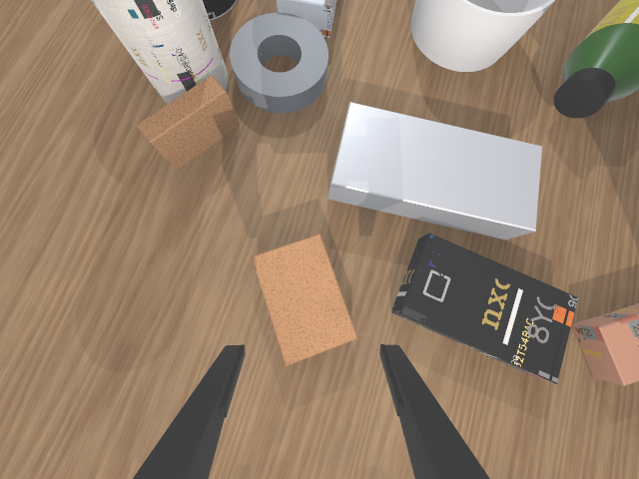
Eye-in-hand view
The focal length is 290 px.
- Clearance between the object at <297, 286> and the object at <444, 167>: 3.1 cm
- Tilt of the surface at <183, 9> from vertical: 0 degrees
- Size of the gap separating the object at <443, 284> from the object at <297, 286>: 2.9 cm
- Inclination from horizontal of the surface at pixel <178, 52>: 90 degrees
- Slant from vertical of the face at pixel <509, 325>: 90 degrees
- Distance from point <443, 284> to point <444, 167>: 7.5 cm
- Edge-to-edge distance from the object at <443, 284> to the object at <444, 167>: 1.4 cm
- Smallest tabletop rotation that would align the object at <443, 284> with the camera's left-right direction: 24 degrees
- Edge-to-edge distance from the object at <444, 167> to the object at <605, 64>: 5.2 cm
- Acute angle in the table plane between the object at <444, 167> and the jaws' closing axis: 13 degrees
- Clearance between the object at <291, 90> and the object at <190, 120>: 1.8 cm
